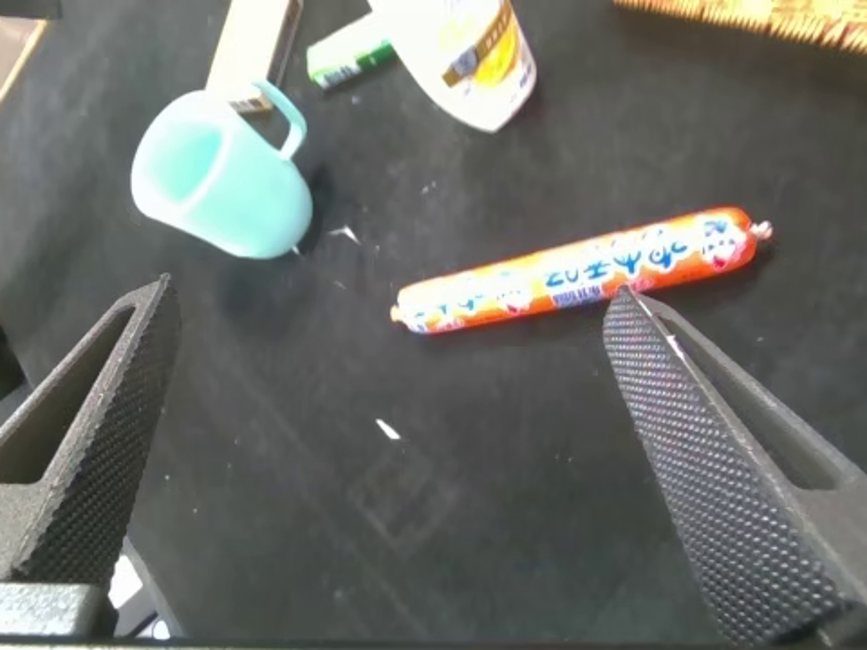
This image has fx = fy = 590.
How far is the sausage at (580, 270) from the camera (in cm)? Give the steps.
Real size: about 2.9 cm
Edge pixels: (573, 242), (588, 301)
Apparent size = sqrt((588 - 573)^2 + (301 - 242)^2) = 61 px
Distance from the camera = focal length * real size / apparent size = 590 * 2.9 / 61 = 28.0 cm
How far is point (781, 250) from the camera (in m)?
0.253
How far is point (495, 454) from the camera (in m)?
0.296
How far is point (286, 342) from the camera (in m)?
0.387
